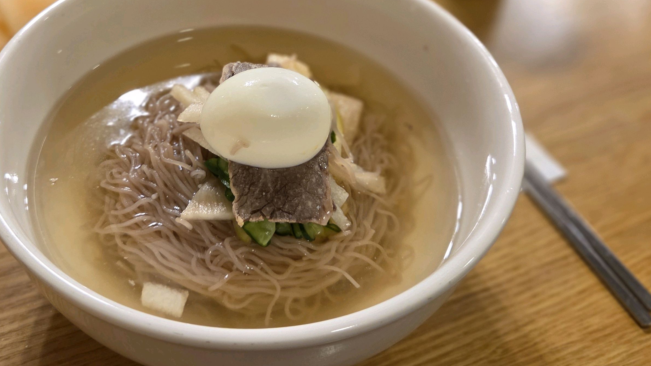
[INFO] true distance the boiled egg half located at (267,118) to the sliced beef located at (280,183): 0.025 meters.
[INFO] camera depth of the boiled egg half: 0.351 meters.
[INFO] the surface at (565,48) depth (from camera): 0.542 meters.
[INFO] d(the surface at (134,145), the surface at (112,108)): 0.022 meters.
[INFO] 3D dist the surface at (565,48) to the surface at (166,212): 0.255 meters.
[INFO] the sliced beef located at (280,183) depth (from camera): 0.361 meters.
